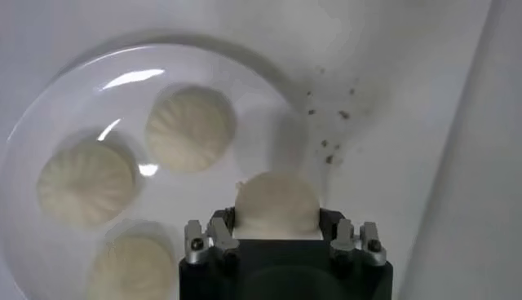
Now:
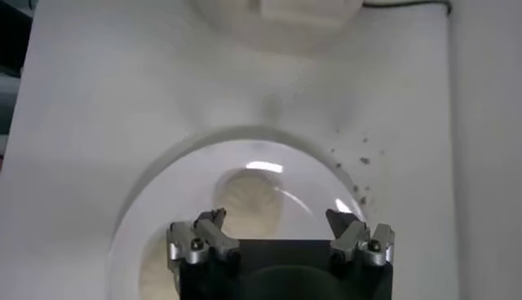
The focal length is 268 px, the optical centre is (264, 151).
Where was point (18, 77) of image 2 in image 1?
out of view
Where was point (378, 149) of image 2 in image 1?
[363, 107]
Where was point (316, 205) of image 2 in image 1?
[273, 148]
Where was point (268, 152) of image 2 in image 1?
[234, 74]
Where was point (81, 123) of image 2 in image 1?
out of view
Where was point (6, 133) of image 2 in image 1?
out of view
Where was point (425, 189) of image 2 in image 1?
[399, 164]
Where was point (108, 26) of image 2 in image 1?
out of view
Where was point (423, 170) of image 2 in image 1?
[405, 144]
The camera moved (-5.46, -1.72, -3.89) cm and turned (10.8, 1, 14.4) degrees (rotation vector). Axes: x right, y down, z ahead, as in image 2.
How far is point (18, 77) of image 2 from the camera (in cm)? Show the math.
In image 1: out of view, so can't triangulate
Depth ≈ 74.8 cm
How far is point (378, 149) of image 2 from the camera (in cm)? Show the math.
In image 1: (363, 107)
Lens distortion: small
With the camera's turn undone = (363, 107) rotated by (-10.8, -1, -14.4) degrees = (348, 136)
Disparity in x = 348 - 378 = -30 px
Pixels from centre = 348 - 264 = 84 px
Depth = (focal length · move right - pixels from centre · move ahead) / disparity = (268 · (-5.46) - 84 · (-3.89)) / (-30) = (-1463.28 - (-326.76)) / (-30) = -1136.52 / (-30) = 37.9 cm
